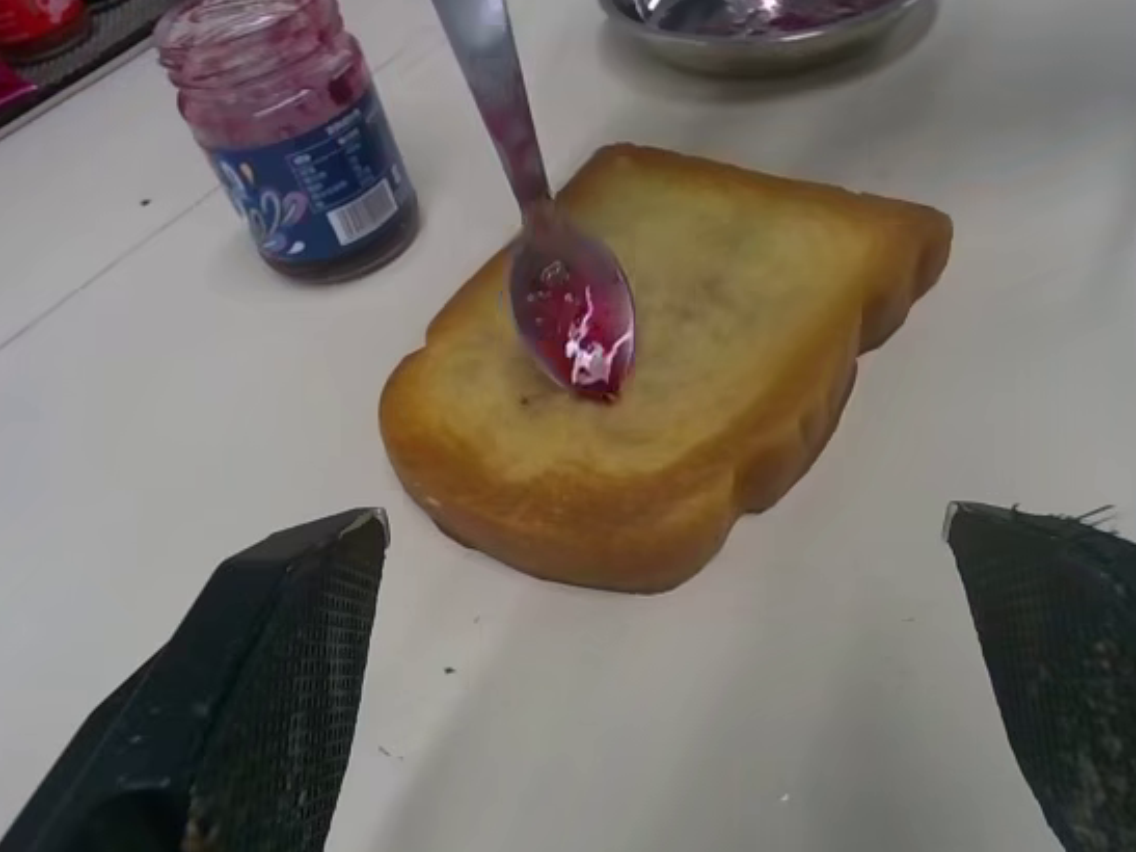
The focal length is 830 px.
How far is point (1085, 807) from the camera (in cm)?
7.5
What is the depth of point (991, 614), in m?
0.092
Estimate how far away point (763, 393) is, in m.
0.191
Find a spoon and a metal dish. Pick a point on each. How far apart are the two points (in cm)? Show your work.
Spoon: at (572, 302), depth ≈ 19.4 cm
Metal dish: at (711, 15), depth ≈ 35.7 cm
Gap in the image plane ≈ 16.6 cm
Depth gap = 35.7 − 19.4 = 16.3 cm
Total distance = √(gap in the image plane² + depth gap²) = √(16.6² + 16.3²) = 23.3 cm
